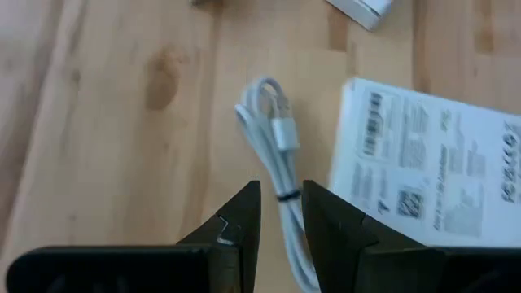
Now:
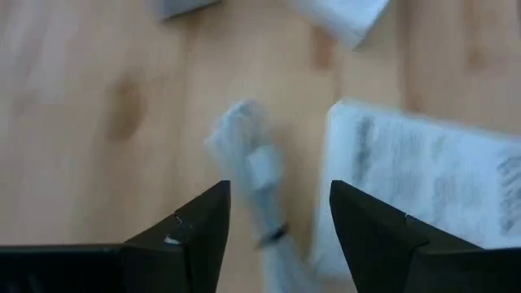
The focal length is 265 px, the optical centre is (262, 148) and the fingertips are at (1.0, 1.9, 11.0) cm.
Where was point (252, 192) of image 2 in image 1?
[273, 153]
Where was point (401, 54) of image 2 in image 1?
[415, 37]
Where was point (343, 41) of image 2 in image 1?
[360, 24]
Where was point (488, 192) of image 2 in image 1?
[492, 161]
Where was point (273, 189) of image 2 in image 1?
[291, 152]
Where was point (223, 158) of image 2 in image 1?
[246, 127]
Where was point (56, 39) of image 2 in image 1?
[102, 19]
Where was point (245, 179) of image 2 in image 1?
[266, 145]
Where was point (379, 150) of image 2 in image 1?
[390, 121]
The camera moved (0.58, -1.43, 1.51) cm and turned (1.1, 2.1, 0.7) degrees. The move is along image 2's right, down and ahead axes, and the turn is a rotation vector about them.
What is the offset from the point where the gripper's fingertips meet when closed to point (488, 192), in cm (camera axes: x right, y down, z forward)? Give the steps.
Match in image 1: (492, 161)
Lens distortion: small
Without the rotation = (492, 161) rotated by (-1.1, -2.1, -0.7) degrees = (476, 163)
Parallax in y = 163 − 192 = -29 px
Pixels from centre = 163 − 148 = 15 px
Depth = (focal length × move down − pixels from centre × move ahead) / parallax = (265 × (-1.43) − 15 × 1.51) / (-29) = (-378.95 − 22.65) / (-29) = -401.6 / (-29) = 13.8 cm
Right of the camera = (x − centre x) × depth / focal length = (488 − 262) × 13.8 / 265 = 11.8 cm
Down from the camera = (y − centre y) × depth / focal length = (192 − 148) × 13.8 / 265 = 2.3 cm
From the fingertips = (right, down, depth) − fingertips = (11.8, 2.3, 13.8) − (1.0, 1.9, 11.0) = (10.8, 0.4, 2.8) cm
Would closing now pinch that exact spot? no
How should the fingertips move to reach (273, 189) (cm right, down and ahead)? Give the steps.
Match in image 1: (291, 152)
Lens distortion: small
Without the rotation = (291, 152) rotated by (-1.1, -2.1, -0.7) degrees = (281, 157)
Parallax in y = 157 − 189 = -32 px
Pixels from centre = 157 − 148 = 9 px
Depth = (focal length × move down − pixels from centre × move ahead) / parallax = (265 × (-1.43) − 9 × 1.51) / (-32) = (-378.95 − 13.59) / (-32) = -392.54 / (-32) = 12.3 cm
Right of the camera = (x − centre x) × depth / focal length = (273 − 262) × 12.3 / 265 = 0.5 cm
Down from the camera = (y − centre y) × depth / focal length = (189 − 148) × 12.3 / 265 = 1.9 cm
From the fingertips = (right, down, depth) − fingertips = (0.5, 1.9, 12.3) − (1.0, 1.9, 11.0) = (-0.5, 0.0, 1.3) cm
Would closing now pinch that exact spot? maybe
